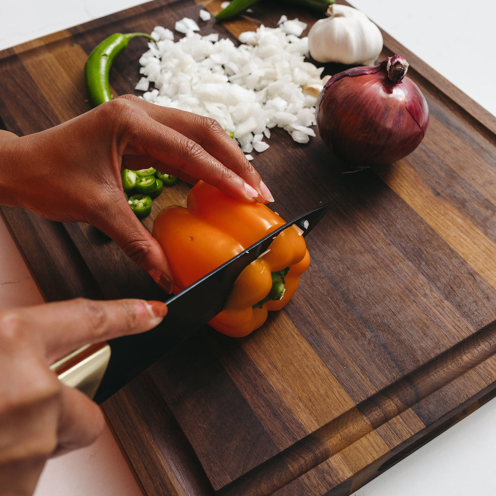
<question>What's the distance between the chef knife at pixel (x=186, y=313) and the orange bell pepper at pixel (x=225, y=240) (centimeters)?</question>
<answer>6.3</answer>
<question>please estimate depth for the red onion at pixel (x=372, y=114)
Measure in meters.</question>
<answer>0.528</answer>
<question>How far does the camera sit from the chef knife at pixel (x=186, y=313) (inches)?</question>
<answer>17.1</answer>
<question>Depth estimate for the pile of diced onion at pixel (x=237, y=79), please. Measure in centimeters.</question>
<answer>62.4</answer>
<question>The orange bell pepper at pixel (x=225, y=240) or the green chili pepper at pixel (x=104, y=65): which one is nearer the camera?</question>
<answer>orange bell pepper</answer>
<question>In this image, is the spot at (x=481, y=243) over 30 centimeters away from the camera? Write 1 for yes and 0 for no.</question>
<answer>1</answer>
